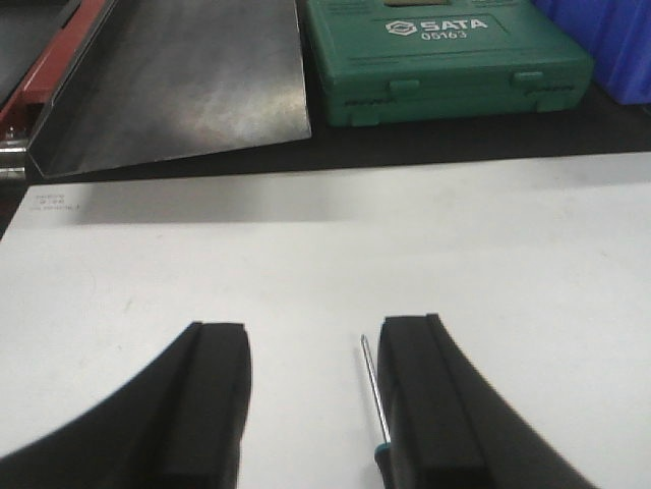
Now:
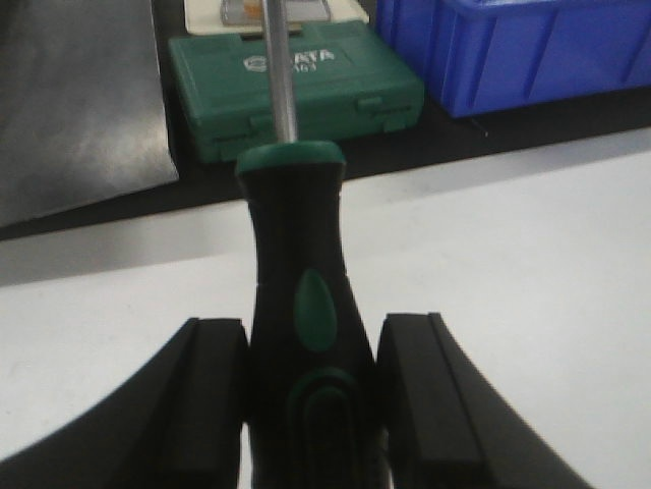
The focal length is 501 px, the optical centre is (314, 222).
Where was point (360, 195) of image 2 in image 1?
[503, 177]
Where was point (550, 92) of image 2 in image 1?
out of view
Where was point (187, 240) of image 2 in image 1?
[308, 204]
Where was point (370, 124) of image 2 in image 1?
[523, 101]
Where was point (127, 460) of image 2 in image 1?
on the gripper
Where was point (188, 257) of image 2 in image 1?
[309, 220]
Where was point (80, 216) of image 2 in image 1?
[204, 167]
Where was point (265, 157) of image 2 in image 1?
moved
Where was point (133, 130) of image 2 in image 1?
[265, 85]
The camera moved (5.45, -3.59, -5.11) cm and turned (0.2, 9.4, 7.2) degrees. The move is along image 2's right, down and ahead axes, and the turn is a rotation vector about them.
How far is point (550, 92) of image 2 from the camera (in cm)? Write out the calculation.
Match in image 1: out of view, so can't triangulate
Depth by eye ≈ 80.4 cm
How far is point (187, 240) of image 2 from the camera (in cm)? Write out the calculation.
Match in image 1: (308, 204)
Lens distortion: small
Corrected for the turn = (308, 204) rotated by (-0.2, -9.4, -7.2) degrees = (223, 212)
Shift in x = 223 − 187 = 36 px
Pixels from centre = 223 − 314 = -91 px
Depth = (focal length × move right − pixels from centre × move ahead) ÷ shift = (501 × 5.45 − (-91) × (-5.11)) ÷ 36 = (2730.45 − 465.01) ÷ 36 = 2265.44 ÷ 36 = 62.9 cm
